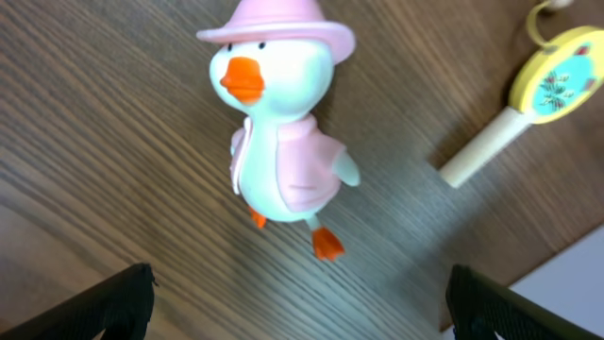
The yellow disc relative to the end effector axis, up/down, as seen from the wrist camera?
A) 4.6 centimetres up
B) 4.6 centimetres down
A)
Sideways distance, fingertips to the yellow disc?
A) 13.0 centimetres right
B) 13.0 centimetres left
A)
Please report the left/right offset of the pale wooden handle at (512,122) from the gripper.
A) 11.5 centimetres right
B) 11.5 centimetres left
A)
Would the hand remain short of the yellow disc following a 5 centimetres forward move along its axis?
A) Yes
B) No
A)
wrist view, fingers at the pale wooden handle, up or down?
A) down
B) up
B)
